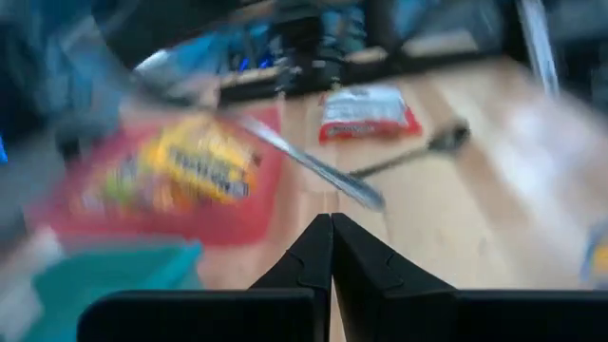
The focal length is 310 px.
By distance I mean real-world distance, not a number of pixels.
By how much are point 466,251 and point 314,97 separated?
0.40 meters

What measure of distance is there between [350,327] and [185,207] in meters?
0.23

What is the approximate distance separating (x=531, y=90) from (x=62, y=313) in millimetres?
644

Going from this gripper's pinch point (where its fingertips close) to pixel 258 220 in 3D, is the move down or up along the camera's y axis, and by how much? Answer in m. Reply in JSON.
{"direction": "down", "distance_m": 0.026}

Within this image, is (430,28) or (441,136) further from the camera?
(430,28)

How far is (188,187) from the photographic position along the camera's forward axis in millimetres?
345

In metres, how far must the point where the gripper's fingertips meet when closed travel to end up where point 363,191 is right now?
0.25

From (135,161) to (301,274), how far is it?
353 mm

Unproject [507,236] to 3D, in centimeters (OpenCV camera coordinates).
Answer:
(17.9, 5.5, 27.1)

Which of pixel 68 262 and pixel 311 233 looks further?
pixel 68 262

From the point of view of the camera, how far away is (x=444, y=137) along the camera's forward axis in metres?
0.41

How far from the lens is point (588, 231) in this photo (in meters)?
0.26

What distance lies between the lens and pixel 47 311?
26.6 cm

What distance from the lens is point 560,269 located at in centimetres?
23.9

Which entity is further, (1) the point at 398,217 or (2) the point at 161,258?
(1) the point at 398,217

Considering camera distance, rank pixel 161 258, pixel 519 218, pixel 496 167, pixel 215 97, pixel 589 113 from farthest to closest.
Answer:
pixel 215 97 > pixel 589 113 > pixel 496 167 > pixel 519 218 > pixel 161 258

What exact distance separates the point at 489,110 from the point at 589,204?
0.643 ft

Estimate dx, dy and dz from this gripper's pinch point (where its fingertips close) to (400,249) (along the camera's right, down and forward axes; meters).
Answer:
(0.076, 0.049, 0.170)

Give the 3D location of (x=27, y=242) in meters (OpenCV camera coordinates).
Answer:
(-0.345, 0.085, 0.377)

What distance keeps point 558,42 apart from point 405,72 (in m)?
0.26

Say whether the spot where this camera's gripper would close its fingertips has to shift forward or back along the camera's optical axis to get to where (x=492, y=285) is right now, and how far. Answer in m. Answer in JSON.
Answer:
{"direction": "forward", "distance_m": 0.129}

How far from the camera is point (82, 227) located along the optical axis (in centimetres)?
30.8

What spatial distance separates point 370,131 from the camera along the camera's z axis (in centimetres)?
42.7

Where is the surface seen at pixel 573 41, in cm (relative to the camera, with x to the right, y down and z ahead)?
(46.3, -23.0, 52.8)

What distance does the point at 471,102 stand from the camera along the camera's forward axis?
466 millimetres

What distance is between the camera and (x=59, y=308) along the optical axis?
0.27 meters

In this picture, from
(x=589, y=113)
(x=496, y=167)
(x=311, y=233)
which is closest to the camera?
(x=311, y=233)
